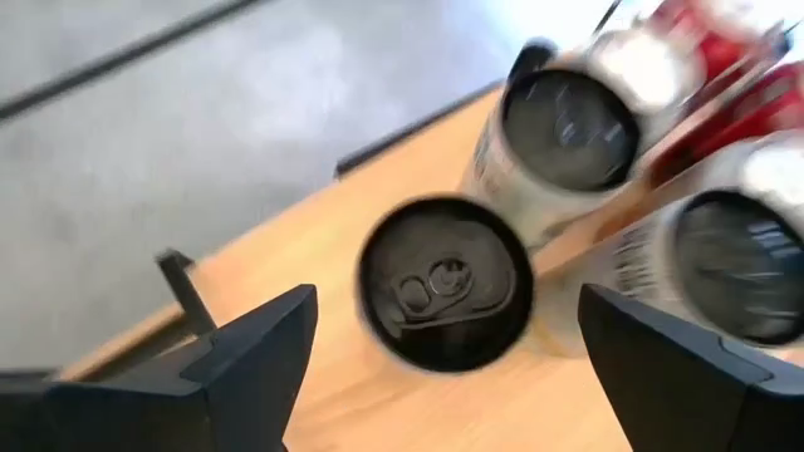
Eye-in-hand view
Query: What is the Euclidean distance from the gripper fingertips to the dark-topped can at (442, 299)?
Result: ~0.4 inches
